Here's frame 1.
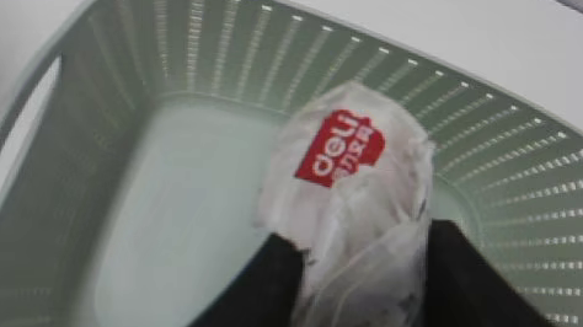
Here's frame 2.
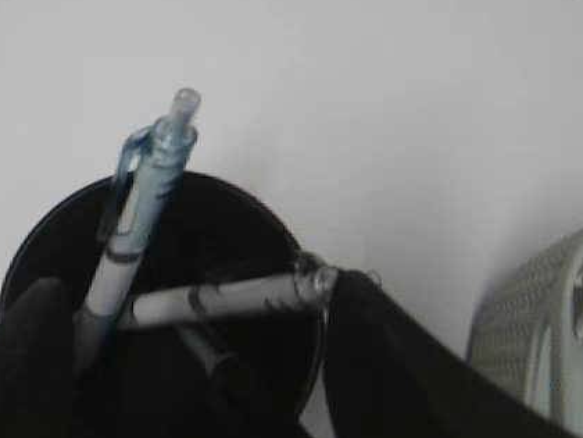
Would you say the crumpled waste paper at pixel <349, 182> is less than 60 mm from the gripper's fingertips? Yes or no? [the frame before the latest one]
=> Yes
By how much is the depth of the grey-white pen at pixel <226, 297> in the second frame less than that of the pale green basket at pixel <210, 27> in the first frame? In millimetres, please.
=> 37 mm
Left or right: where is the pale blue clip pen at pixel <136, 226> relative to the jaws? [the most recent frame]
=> Left
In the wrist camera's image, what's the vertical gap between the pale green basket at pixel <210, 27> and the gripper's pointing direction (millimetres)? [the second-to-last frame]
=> Up: 22 mm
